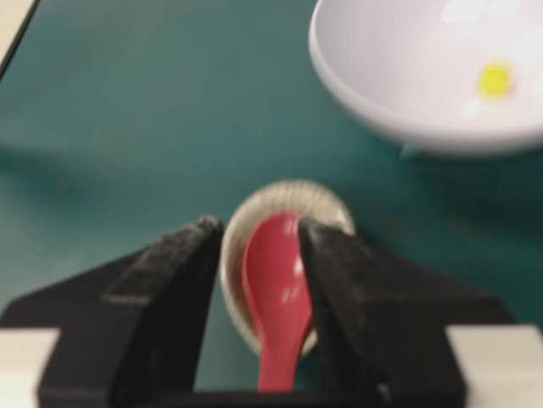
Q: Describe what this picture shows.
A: A dark two-fingered gripper is over a green surface, with a red spoon-shaped object and a round beige item between its fingers and a white dish nearby.
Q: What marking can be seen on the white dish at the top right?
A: There is a small yellow spot on it.
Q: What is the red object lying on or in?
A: The red object is on or in a round beige item.
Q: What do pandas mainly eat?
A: Bamboo
Q: Straight-line distance, the spoon near <278, 294> to the point at <229, 233>?
A: 4.0 cm
